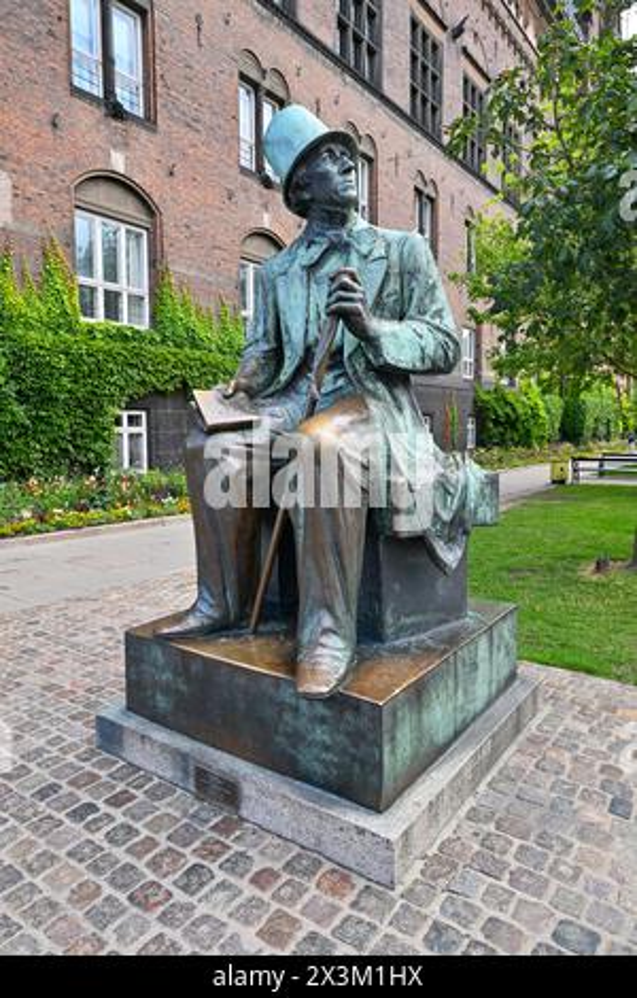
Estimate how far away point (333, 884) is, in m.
2.16
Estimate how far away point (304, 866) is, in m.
2.25
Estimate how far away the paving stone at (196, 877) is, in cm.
219.5
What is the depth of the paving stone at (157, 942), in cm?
191.6
